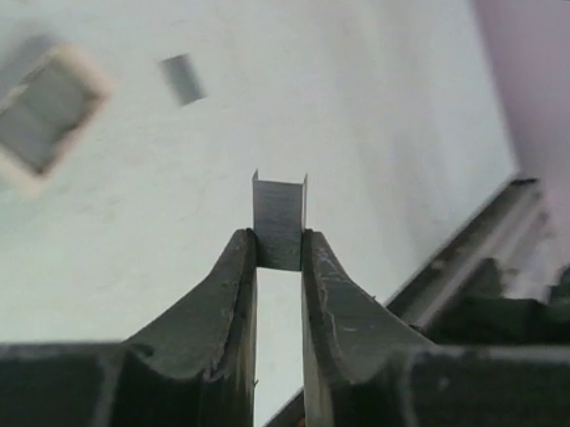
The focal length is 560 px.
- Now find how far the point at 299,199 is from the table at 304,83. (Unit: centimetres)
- Around 26.5cm
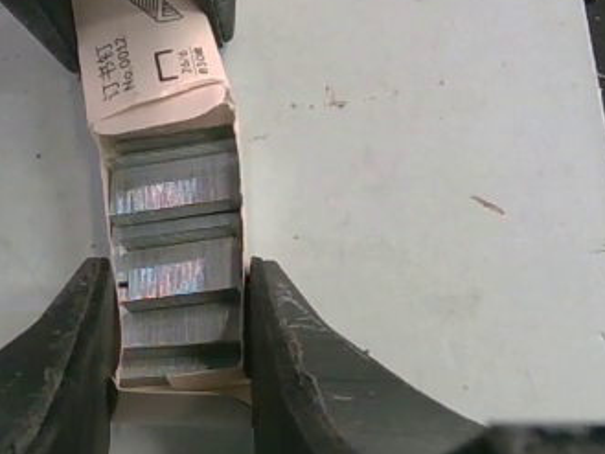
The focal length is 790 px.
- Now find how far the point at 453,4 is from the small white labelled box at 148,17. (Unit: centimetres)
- Around 7.3cm
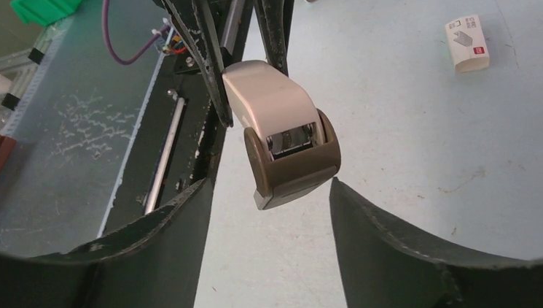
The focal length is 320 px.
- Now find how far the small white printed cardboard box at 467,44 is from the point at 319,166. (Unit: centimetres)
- Around 28.3cm
